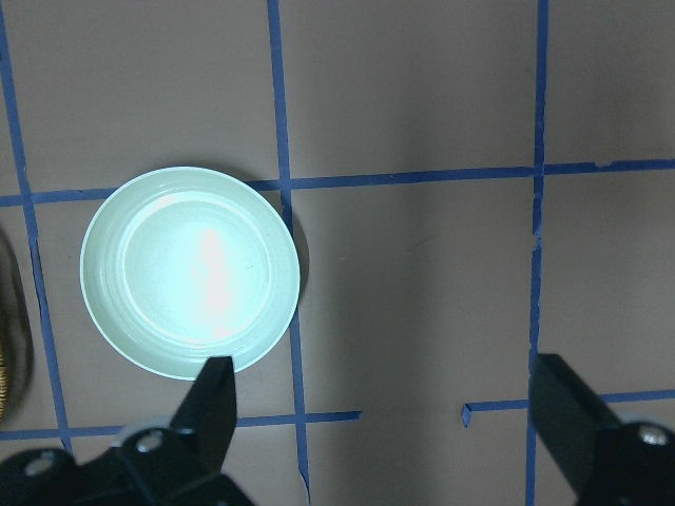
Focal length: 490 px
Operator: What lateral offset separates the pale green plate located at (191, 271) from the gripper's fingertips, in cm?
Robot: About 16.3 centimeters left, I think.
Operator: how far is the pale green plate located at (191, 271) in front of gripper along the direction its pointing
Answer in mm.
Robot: 299 millimeters ahead.
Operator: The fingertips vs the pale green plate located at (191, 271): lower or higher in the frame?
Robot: In the frame, the fingertips appear lower than the pale green plate located at (191, 271).
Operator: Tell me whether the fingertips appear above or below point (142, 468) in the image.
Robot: In the image, the fingertips are above point (142, 468).
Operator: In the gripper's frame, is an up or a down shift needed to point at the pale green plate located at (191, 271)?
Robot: Shift down.
